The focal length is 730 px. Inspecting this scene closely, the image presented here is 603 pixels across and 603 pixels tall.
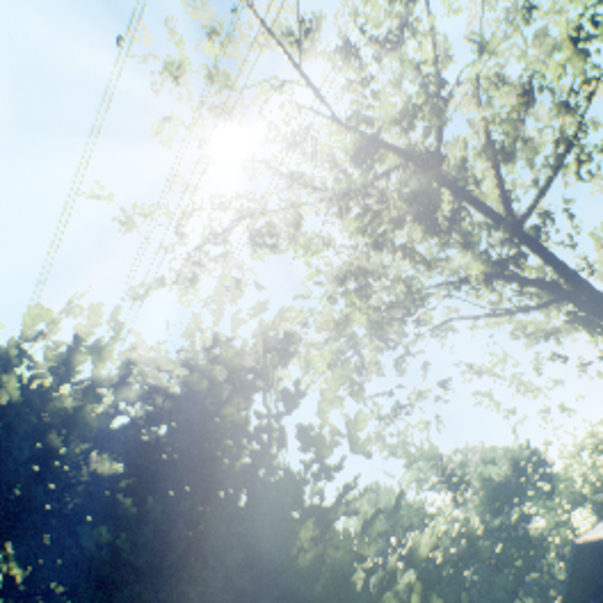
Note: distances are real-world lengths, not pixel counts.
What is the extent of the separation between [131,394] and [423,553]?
206 cm

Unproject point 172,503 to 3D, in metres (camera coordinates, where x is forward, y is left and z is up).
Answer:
(3.95, 0.68, -1.10)

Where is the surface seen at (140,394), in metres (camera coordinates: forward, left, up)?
(4.61, 0.98, -0.59)

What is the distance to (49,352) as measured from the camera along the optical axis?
4.44m

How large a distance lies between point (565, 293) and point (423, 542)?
18105 mm

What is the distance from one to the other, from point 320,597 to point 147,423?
5.62ft

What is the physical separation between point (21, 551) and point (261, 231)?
20.0 m

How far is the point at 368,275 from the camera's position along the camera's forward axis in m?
25.6

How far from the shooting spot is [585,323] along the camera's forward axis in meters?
22.4

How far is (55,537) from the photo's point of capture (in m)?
3.63

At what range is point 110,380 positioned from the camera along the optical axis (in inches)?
174

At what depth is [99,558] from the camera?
109 inches

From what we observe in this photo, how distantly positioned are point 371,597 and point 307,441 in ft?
2.85

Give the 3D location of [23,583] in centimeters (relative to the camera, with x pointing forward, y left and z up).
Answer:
(432, 161, -166)

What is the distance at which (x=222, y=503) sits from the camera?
3.75m

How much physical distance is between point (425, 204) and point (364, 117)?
10.4 ft

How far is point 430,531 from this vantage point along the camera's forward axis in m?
4.43

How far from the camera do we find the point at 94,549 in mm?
2756
